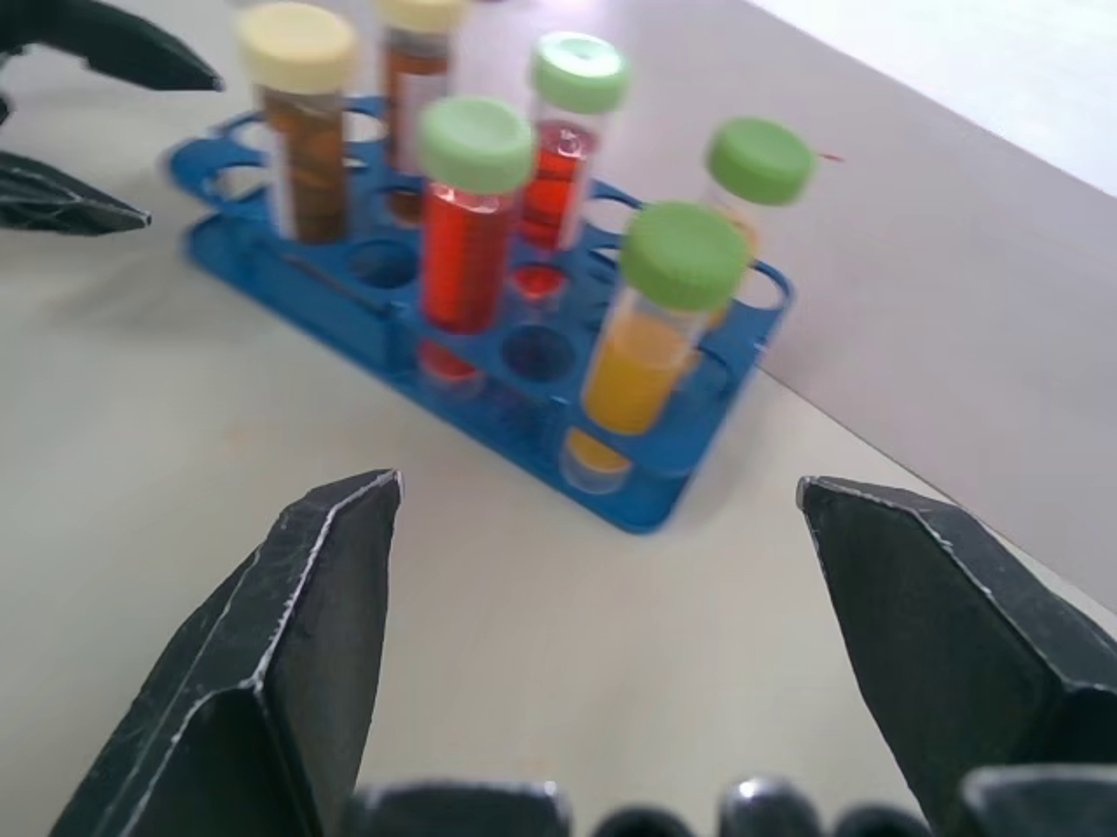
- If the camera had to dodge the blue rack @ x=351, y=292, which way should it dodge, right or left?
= right
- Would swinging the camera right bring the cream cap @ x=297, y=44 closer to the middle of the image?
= no
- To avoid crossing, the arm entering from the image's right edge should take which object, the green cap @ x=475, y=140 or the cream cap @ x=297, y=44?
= the green cap
